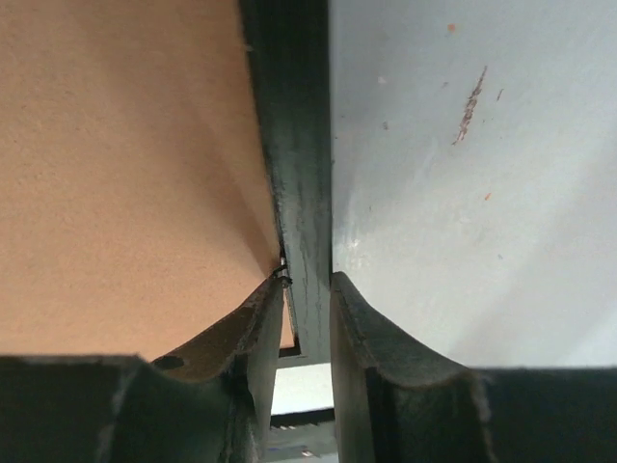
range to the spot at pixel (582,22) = 9.7 cm
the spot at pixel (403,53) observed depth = 9.7 cm
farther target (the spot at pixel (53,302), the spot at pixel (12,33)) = the spot at pixel (53,302)
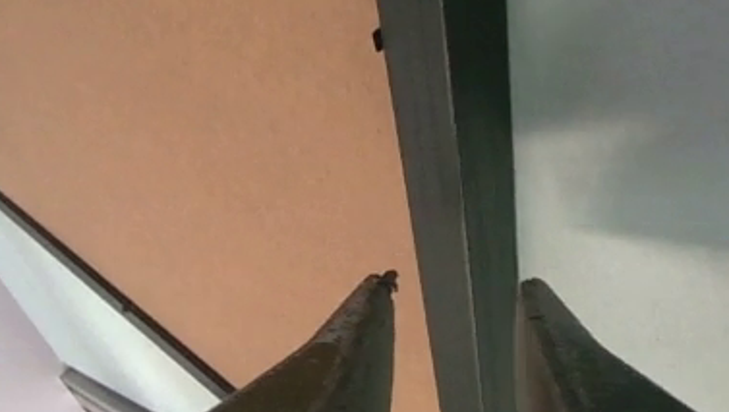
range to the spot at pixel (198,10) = 20.7 cm
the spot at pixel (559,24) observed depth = 12.8 cm
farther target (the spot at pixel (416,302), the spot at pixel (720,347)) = the spot at pixel (416,302)
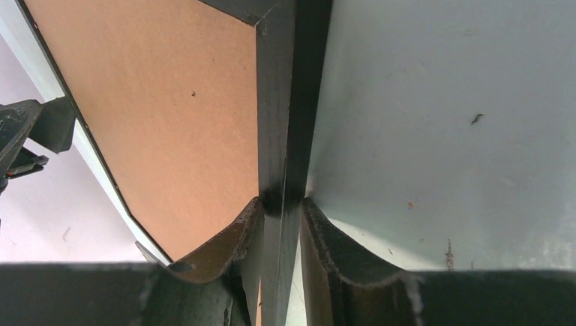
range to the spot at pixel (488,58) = 6.8 cm
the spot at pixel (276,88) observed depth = 10.7 cm
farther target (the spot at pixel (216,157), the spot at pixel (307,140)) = the spot at pixel (216,157)
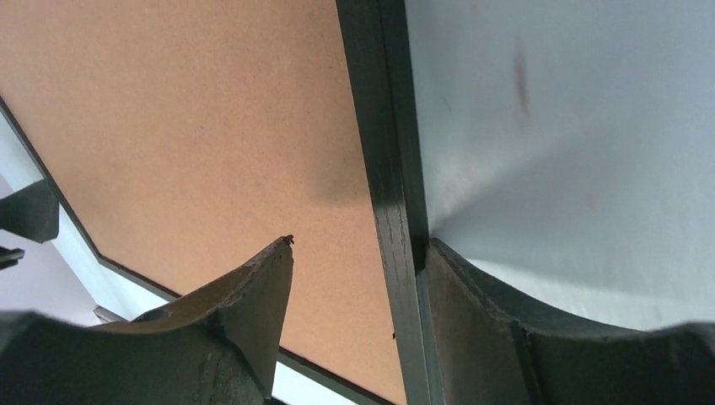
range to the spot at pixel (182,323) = 6.5 cm
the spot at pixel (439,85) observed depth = 11.5 cm
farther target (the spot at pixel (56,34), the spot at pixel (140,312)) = the spot at pixel (140,312)
